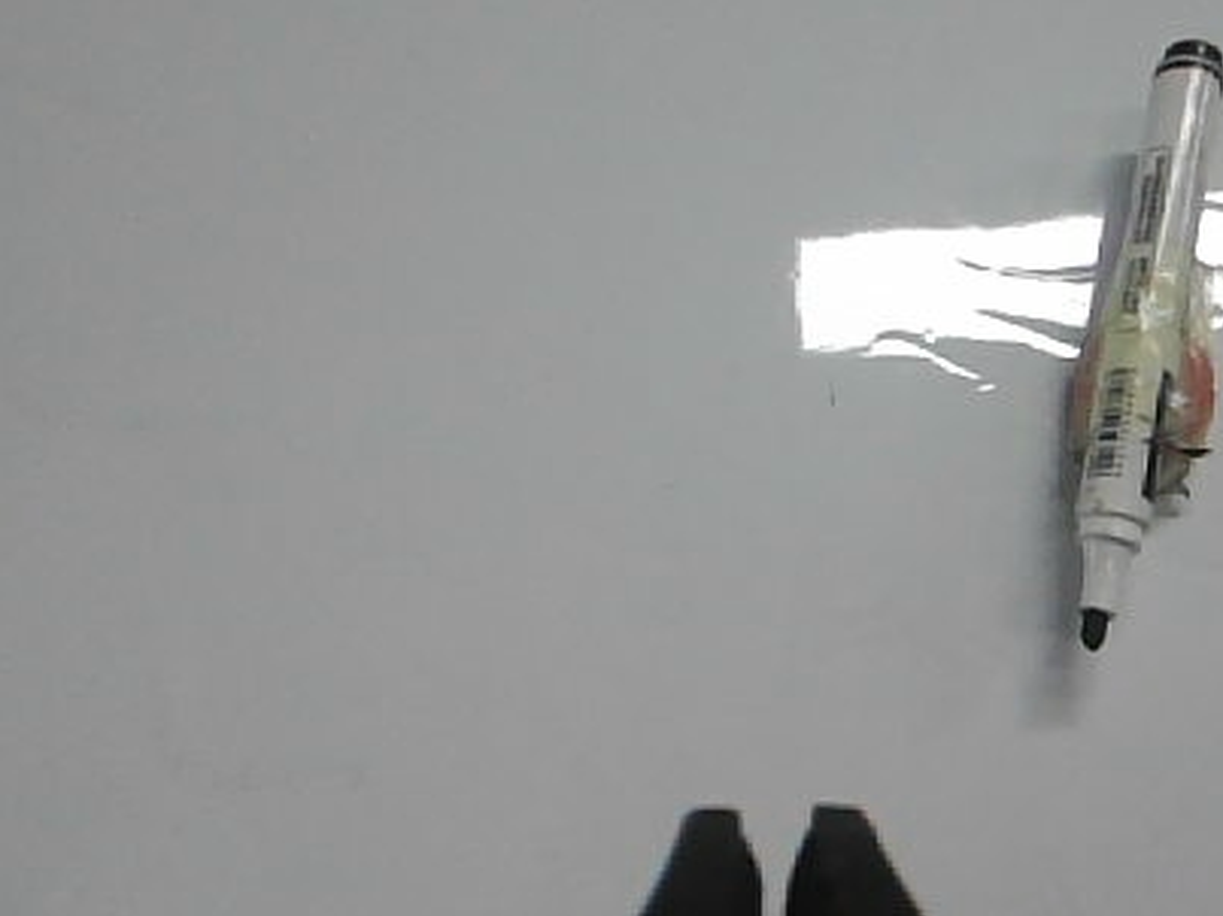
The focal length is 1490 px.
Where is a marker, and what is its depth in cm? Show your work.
Location: (1145, 392)
Endpoints: (1124, 592), (1179, 43)
Size in pixels = √((1179 − 1124)² + (592 − 43)²) = 552 px
Real size ≈ 12.0 cm
Depth = focal length × real size / size in pixels = 1490 × 12.0 / 552 = 32.4 cm
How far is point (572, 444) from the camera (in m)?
0.321
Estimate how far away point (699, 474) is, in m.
0.319
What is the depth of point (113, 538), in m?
0.313
